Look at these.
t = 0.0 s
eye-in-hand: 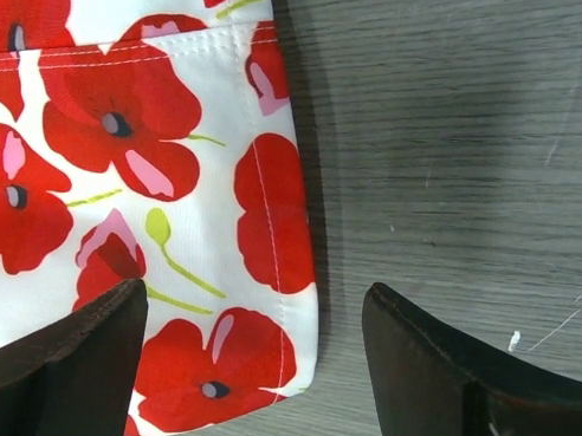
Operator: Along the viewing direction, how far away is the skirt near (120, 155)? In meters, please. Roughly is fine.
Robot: about 0.17 meters
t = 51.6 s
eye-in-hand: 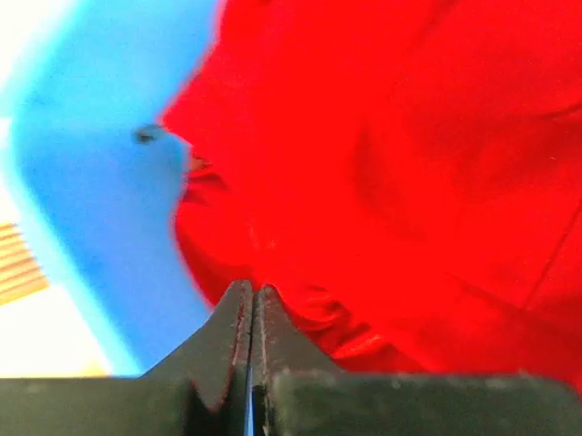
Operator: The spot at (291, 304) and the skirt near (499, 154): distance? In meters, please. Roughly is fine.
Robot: about 0.14 meters
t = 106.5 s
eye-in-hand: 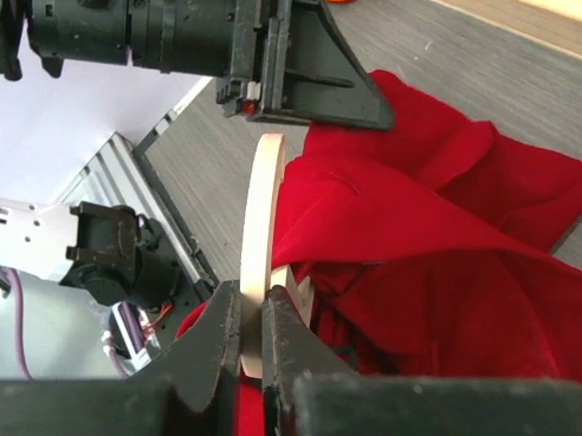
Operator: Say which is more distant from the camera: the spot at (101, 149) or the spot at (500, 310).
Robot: the spot at (101, 149)
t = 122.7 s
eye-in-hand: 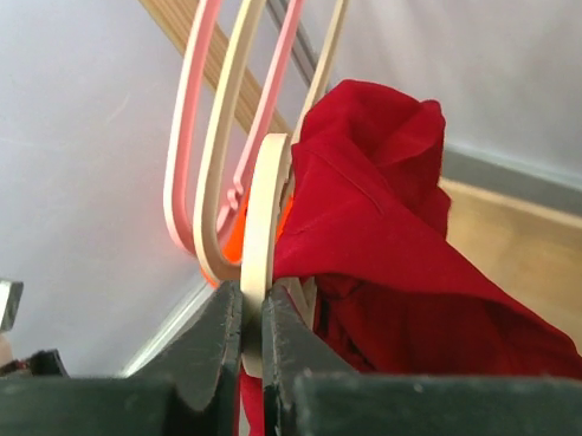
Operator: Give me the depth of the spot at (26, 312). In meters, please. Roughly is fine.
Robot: about 0.74 meters
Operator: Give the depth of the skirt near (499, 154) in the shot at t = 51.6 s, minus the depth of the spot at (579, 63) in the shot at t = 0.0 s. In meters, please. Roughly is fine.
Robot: 0.05 meters
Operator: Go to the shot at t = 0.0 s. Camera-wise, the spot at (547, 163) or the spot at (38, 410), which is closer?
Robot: the spot at (38, 410)
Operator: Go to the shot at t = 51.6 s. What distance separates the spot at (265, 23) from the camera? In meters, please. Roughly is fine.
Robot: about 0.21 meters
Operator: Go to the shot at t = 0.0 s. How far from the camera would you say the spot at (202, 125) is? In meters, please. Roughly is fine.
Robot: about 0.15 meters
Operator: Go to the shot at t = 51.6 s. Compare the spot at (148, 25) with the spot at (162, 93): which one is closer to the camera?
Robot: the spot at (148, 25)
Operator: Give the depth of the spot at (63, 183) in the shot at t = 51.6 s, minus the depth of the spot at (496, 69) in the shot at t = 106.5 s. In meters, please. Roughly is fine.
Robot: -0.22 meters
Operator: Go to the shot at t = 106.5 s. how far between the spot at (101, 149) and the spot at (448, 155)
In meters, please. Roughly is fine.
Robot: about 0.59 meters
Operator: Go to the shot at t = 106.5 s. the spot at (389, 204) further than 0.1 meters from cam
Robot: yes
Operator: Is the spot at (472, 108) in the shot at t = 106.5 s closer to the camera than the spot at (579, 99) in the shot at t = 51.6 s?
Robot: no
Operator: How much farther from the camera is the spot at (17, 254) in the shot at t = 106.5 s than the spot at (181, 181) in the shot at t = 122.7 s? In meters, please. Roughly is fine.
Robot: 0.10 meters
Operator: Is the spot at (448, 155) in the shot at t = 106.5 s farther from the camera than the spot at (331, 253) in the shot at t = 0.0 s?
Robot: yes
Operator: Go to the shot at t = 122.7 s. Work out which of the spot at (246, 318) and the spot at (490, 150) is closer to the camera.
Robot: the spot at (246, 318)
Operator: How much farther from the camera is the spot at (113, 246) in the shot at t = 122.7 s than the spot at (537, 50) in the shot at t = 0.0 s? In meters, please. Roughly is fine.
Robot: 0.66 meters
